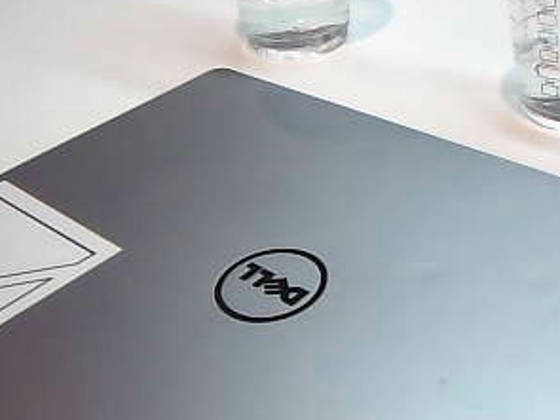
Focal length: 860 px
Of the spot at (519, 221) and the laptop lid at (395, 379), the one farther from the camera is the spot at (519, 221).
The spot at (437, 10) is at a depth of 546 millimeters.
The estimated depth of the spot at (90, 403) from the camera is 275 millimeters.
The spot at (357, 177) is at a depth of 355 millimeters.
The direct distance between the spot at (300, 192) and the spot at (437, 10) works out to 247 millimeters.
